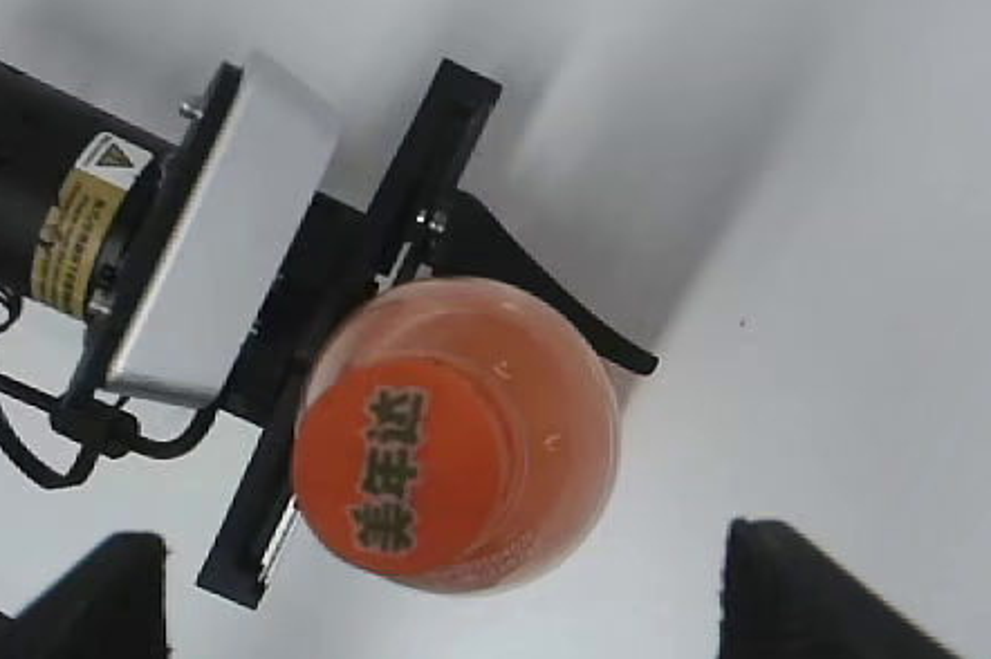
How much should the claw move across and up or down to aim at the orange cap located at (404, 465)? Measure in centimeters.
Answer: 0.5 cm to the left, 0.1 cm up.
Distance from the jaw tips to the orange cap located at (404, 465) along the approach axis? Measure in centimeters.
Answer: Roughly 3.2 cm.
